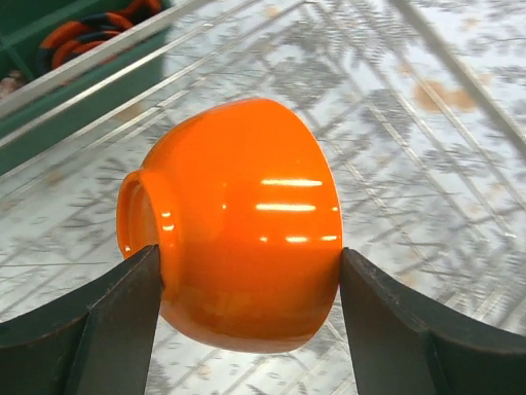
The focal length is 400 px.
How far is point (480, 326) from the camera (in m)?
0.079
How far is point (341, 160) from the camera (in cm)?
39.5
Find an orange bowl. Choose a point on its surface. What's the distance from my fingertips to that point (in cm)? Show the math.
Where the fingertips would meet: pixel (250, 258), depth ≈ 14.9 cm
Orange bowl: pixel (233, 194), depth ≈ 13.6 cm
Ahead = object depth − fingertip depth = 13.6 − 14.9 = -1.3 cm
Right of the fingertips ≈ -0.5 cm
Down from the fingertips ≈ -2.3 cm
Total distance = √(ahead² + right² + down²) = √((-1.3)² + (-0.5)² + (-2.3)²) = 2.7 cm
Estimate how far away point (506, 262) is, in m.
0.403
